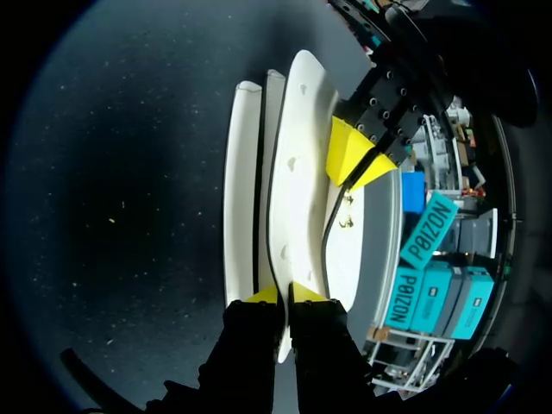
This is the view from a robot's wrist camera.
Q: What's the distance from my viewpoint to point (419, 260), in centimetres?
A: Roughly 66.4 centimetres.
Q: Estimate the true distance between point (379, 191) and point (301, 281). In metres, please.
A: Roughly 0.329 metres.
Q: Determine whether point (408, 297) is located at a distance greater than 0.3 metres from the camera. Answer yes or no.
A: Yes.
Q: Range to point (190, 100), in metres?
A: Roughly 0.085 metres.
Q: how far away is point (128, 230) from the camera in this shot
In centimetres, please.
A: Roughly 6.8 centimetres.
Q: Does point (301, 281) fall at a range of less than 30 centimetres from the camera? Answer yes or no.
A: Yes.
